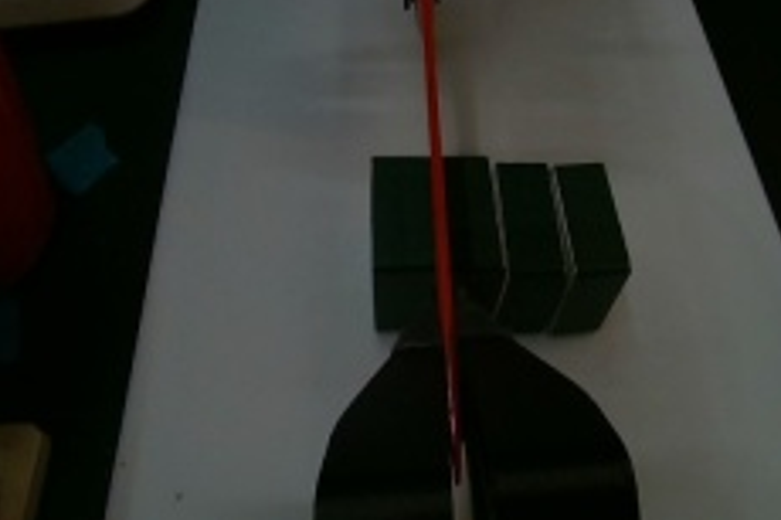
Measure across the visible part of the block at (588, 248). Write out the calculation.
Physical size ≈ 2.0 cm
Endpoints: (565, 248), (623, 248)
Size in pixels = 623 - 565 = 58 px
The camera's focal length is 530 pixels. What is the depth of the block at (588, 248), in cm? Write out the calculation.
Depth = focal length * physical size / size in pixels = 530 * 2.0 / 58 = 18.3 cm
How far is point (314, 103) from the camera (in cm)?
25.2
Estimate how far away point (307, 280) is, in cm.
21.2
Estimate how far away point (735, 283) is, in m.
0.223
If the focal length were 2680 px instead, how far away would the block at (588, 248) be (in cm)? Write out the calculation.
Depth = focal length * physical size / size in pixels = 2680 * 2.0 / 58 = 92.4 cm
